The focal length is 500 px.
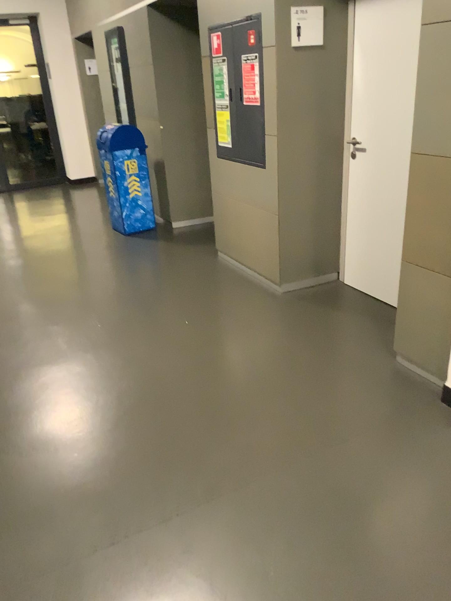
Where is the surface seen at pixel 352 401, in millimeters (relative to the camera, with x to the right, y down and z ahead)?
(606, 510, 2357)

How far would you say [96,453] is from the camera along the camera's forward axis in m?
2.15

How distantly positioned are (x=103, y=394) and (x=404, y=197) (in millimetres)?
1954

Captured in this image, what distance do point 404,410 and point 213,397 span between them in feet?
2.94

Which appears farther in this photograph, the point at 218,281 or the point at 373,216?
the point at 218,281

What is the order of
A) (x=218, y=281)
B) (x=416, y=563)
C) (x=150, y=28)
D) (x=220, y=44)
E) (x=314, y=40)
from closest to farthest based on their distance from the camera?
(x=416, y=563)
(x=314, y=40)
(x=220, y=44)
(x=218, y=281)
(x=150, y=28)

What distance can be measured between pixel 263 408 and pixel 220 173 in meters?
2.18

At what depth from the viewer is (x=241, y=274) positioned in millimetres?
3939

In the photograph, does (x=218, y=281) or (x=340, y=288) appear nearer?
(x=340, y=288)

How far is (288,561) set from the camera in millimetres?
1611

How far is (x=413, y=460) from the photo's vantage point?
1.98 m

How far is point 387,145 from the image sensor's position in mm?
2965

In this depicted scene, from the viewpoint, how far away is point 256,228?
3641 millimetres

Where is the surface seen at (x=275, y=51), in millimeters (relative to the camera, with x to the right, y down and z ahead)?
(300, -1444, 2965)

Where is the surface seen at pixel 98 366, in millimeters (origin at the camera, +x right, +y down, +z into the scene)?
(-710, 408, 2809)

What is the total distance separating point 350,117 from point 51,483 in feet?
8.99

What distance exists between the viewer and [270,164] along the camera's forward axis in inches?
128

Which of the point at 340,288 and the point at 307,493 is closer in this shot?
the point at 307,493

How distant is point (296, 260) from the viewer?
352cm

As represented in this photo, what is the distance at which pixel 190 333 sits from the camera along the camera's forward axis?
3.09m

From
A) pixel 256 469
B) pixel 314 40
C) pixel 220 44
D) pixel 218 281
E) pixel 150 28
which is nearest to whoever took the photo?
pixel 256 469

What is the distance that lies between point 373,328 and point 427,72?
1478 millimetres

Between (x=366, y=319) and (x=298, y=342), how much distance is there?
0.52m
